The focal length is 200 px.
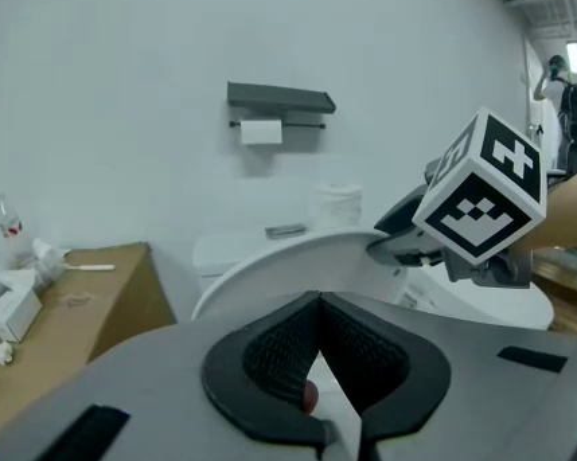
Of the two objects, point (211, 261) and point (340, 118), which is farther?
point (340, 118)

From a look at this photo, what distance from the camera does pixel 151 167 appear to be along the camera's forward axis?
1.599 ft

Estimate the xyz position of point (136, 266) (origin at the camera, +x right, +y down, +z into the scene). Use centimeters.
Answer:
(-37.7, 10.1, 46.2)

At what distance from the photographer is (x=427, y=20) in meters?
0.48

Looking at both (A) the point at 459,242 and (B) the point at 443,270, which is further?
(B) the point at 443,270

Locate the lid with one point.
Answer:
(283,253)

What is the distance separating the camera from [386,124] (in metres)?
0.63

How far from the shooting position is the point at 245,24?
1.266 ft

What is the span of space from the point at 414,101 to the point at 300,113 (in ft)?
1.71

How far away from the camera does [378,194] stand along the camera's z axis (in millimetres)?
737

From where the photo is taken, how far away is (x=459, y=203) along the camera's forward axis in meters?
0.10

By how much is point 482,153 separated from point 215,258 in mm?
380

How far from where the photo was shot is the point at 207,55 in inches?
15.88

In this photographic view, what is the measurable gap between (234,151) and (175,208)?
0.24 metres

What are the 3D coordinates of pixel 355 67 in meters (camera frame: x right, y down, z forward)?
(0.213, -0.534, 0.513)

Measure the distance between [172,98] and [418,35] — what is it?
3.214 ft

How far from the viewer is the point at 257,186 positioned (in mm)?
595

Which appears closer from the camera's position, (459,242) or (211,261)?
(459,242)
